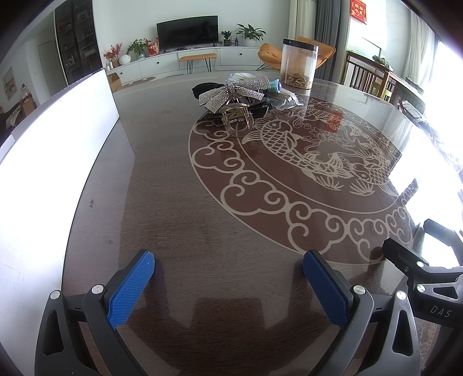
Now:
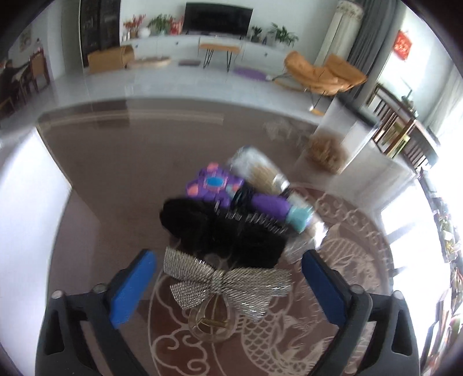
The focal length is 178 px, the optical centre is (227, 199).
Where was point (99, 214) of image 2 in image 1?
[145, 117]
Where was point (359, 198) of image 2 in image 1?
[328, 99]
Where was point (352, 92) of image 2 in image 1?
[327, 67]
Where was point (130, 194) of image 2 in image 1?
[167, 105]
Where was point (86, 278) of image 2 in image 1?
[136, 141]
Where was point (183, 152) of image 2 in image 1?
hidden
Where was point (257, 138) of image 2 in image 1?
hidden
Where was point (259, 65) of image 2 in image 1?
[237, 65]
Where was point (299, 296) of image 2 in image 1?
[297, 126]
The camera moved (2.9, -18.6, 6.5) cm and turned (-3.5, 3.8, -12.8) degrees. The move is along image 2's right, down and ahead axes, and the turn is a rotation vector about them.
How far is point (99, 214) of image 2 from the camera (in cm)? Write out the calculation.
Same point in image 1: (145, 117)
Lens distortion: too large to triangulate
Depth ≈ 15.6 cm
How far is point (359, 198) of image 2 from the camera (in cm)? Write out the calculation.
Same point in image 1: (328, 99)
Lens distortion: too large to triangulate
Depth ≈ 24.0 cm
